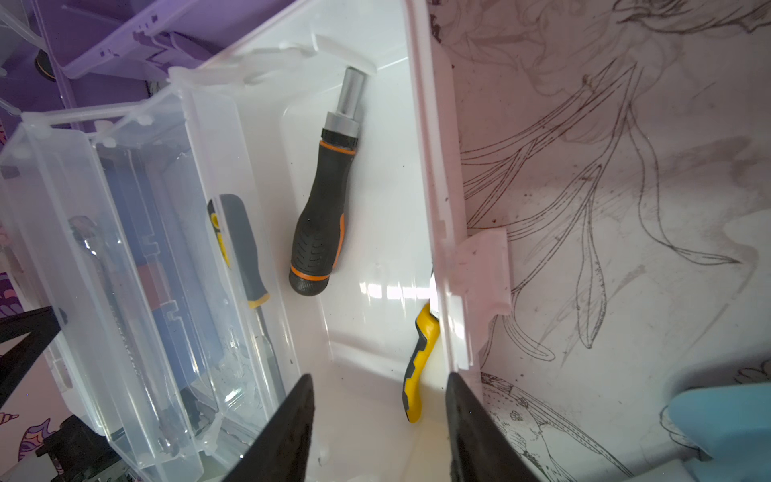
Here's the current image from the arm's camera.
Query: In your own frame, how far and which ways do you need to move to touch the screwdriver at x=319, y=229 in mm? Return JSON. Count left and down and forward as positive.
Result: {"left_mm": 42, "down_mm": -9, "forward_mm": 103}
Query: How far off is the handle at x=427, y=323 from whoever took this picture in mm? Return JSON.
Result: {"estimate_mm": 177}
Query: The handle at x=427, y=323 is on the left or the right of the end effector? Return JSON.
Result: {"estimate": "right"}
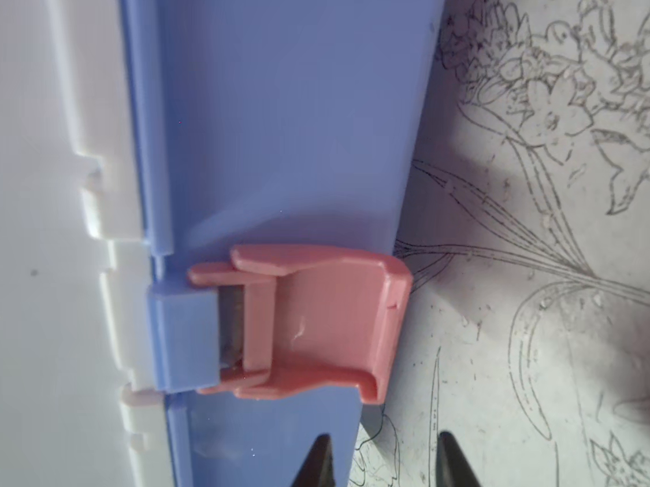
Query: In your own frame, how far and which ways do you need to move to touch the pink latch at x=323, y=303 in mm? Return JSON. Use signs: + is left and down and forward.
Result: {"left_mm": 18, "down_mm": -21, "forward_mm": 29}
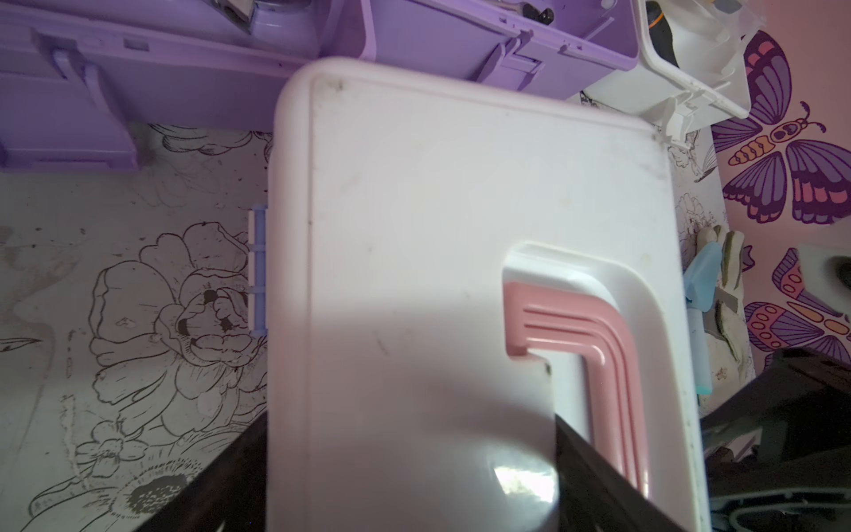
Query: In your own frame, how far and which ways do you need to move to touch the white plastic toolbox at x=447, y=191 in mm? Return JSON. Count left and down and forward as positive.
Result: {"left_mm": -9, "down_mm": -67, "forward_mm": 19}
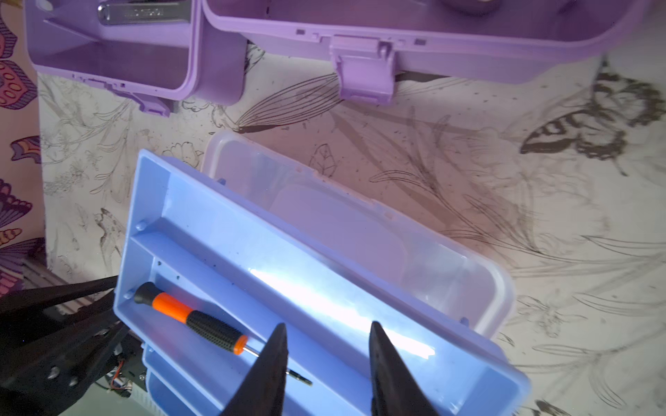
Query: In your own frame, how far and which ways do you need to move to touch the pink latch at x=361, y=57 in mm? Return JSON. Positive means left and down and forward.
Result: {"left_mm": -23, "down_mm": -101, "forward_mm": 130}
